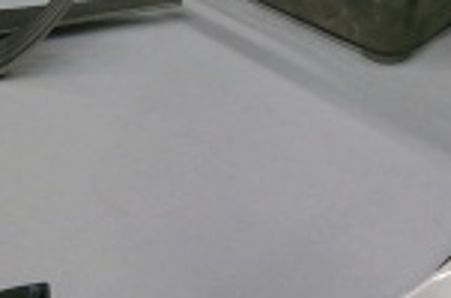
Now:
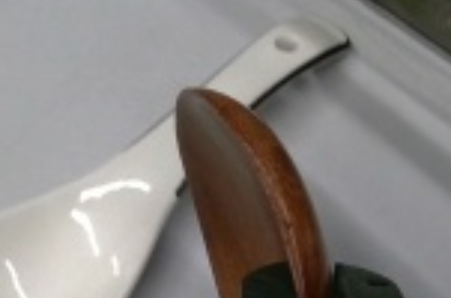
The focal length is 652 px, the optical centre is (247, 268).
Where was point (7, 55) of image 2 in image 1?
[258, 193]
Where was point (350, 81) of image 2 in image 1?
out of view
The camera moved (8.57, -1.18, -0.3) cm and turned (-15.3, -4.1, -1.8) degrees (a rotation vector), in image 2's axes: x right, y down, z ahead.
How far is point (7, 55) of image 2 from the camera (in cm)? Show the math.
In image 1: (258, 193)
Lens distortion: small
Corrected for the turn = (258, 193) rotated by (15.3, 4.1, 1.8) degrees = (313, 7)
Shift in x = 313 - 7 = 306 px
Pixels from centre = 313 - 247 = 66 px
Depth = (focal length · move right - pixels from centre · move ahead) / shift = (652 · 8.57 - 66 · (-0.3)) / 306 = (5587.64 - (-19.8)) / 306 = 5607.44 / 306 = 18.3 cm
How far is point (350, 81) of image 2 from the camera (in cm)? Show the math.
In image 1: out of view, so can't triangulate
Estimated depth ≈ 16.9 cm
